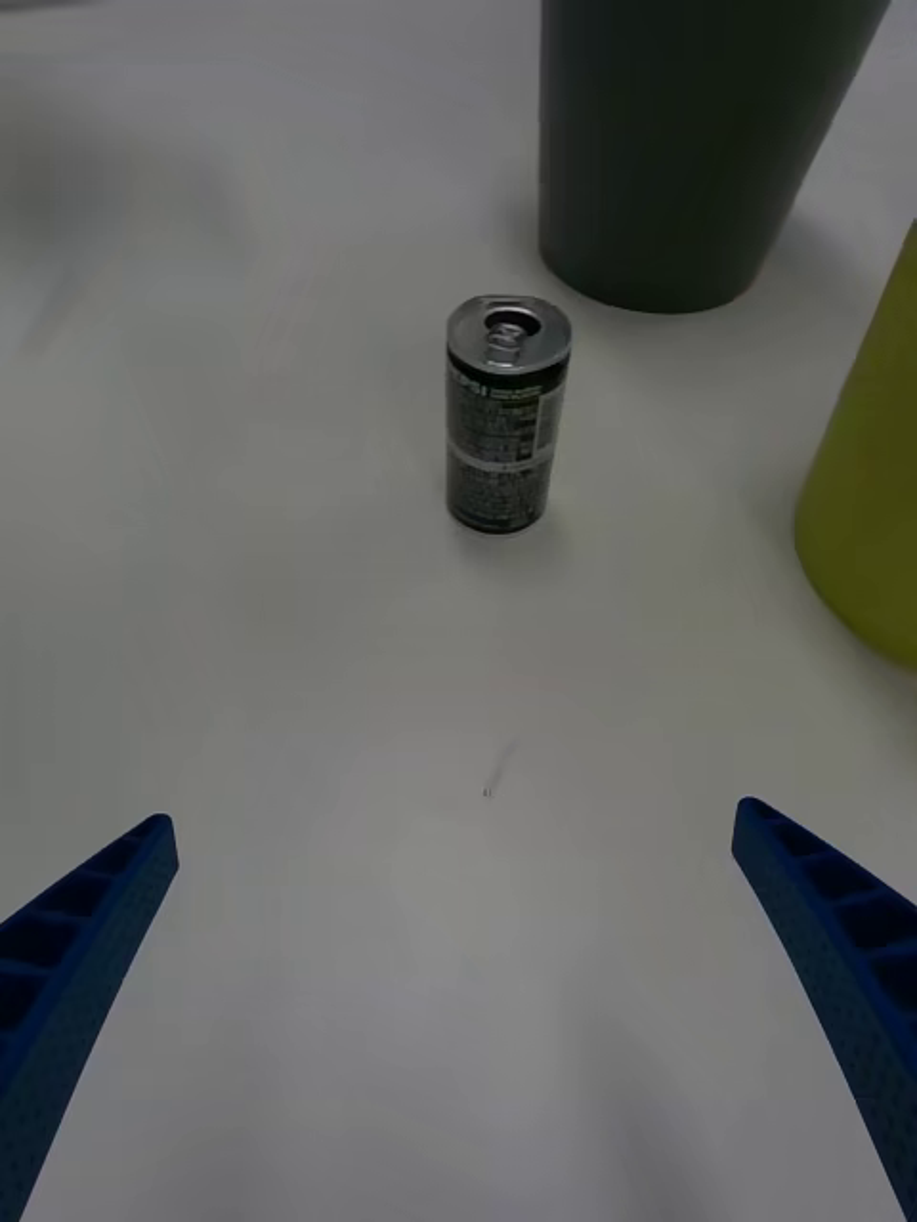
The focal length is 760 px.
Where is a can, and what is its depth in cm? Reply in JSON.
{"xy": [505, 375], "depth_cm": 29.2}
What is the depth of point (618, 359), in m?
0.46
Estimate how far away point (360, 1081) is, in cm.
23.7
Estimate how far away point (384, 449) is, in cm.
40.3
